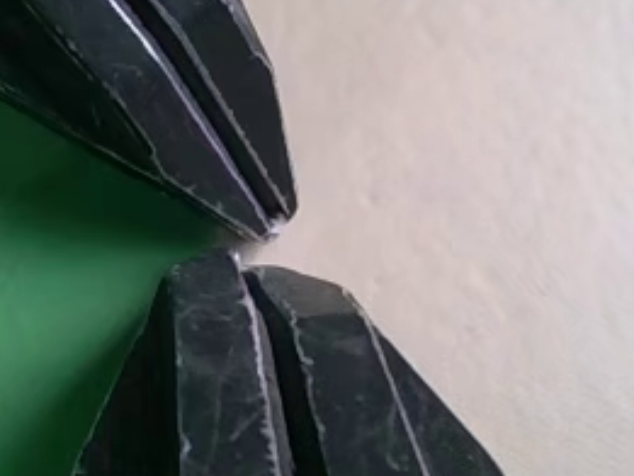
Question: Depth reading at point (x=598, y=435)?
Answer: 0.104m

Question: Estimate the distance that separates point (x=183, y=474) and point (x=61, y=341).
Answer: 0.038m

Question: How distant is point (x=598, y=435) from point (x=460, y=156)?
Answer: 0.035m

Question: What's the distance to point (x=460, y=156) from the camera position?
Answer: 0.118m

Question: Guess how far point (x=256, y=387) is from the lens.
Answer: 0.072m

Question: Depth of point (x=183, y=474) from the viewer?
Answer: 0.063m

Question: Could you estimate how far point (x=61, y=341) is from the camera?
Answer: 0.096m

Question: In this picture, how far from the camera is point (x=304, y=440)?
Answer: 0.069m

